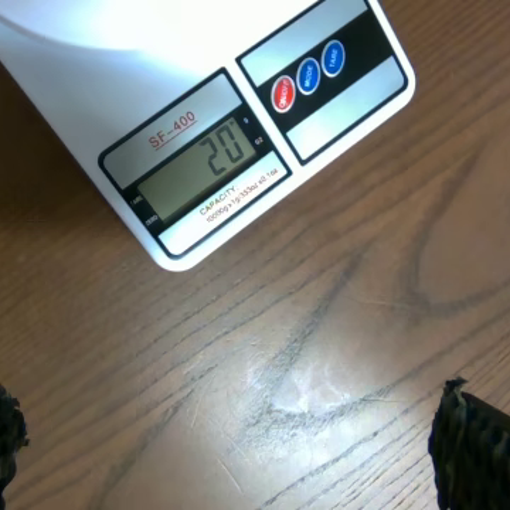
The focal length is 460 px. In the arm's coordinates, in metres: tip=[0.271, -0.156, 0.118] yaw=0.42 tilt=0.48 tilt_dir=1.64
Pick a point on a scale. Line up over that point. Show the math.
Scale: at (203, 98)
Where the gripper would land: (182, 323)
Gap right in the image ≈ 0.006 m
Gap up in the image ≈ 0.099 m
Image right, in the arm's axes = (cos(yaw), sin(yaw)) = (cos(0.42), sin(0.42)) = (0.913, 0.408)
Image up, in the arm's axes = (-sin(yaw), cos(yaw)) = (-0.408, 0.913)
Move = gap right × image right + gap up × image up = 0.006 × (0.913, 0.408) + 0.099 × (-0.408, 0.913) = (-0.035, 0.093) m
Goal = tip + move = (0.271, -0.156) + (-0.035, 0.093) = (0.236, -0.063) m
Length of the move = √((-0.035)² + 0.093²) = 0.099 m
Lined up to begin with (within 0.02 m)? 0.099 ≥ 0.02, so no
